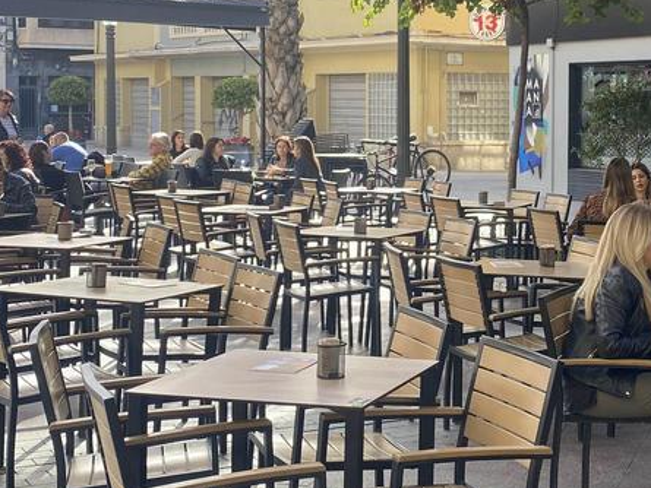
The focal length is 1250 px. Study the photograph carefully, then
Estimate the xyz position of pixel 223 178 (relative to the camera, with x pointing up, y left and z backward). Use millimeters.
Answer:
(786, 1193, -15249)

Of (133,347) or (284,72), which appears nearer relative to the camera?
(133,347)

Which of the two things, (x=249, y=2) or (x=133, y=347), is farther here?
(x=249, y=2)

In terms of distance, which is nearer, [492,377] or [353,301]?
[492,377]

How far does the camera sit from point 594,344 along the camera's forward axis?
5.36m

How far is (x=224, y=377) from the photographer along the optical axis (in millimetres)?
4520

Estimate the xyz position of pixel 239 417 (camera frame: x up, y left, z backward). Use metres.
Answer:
(-0.64, 0.31, -4.80)

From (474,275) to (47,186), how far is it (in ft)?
25.2

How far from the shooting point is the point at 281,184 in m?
15.1

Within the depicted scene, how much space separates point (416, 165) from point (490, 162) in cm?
517

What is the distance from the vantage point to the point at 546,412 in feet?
13.4

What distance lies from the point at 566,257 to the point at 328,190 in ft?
14.5

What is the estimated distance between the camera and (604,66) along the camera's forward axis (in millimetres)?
21047

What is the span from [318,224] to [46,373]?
687cm

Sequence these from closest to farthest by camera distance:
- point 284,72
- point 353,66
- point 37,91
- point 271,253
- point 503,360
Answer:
1. point 503,360
2. point 271,253
3. point 284,72
4. point 353,66
5. point 37,91

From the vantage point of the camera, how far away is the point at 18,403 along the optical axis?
5657 mm

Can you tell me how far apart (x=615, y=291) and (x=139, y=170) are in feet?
35.1

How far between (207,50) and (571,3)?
28.5 metres

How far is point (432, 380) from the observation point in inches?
186

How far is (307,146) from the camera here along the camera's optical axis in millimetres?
16215

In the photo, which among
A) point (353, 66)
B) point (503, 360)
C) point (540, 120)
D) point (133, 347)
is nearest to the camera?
point (503, 360)

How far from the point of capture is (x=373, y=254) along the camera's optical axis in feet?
31.2

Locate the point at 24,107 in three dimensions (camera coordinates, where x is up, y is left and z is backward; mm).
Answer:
(5512, 11827, -51955)
